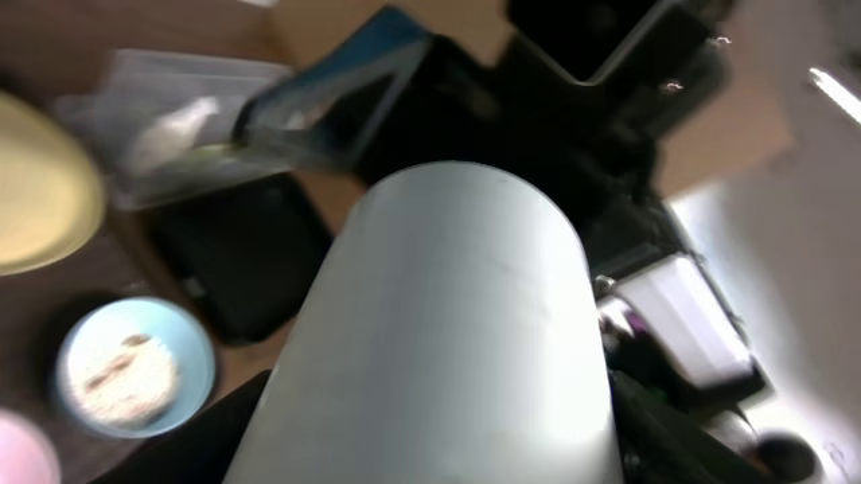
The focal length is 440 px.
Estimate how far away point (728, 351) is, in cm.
35.3
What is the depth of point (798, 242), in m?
3.02
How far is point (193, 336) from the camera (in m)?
0.44
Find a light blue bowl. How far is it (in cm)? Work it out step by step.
Position in the image: (151, 316)
Edges: (135, 297), (135, 437)
Apparent span = 437 - 297 = 140 px
True span ≈ 12.3 cm
Depth = focal length × true span / apparent span = 440 × 12.3 / 140 = 38.7 cm
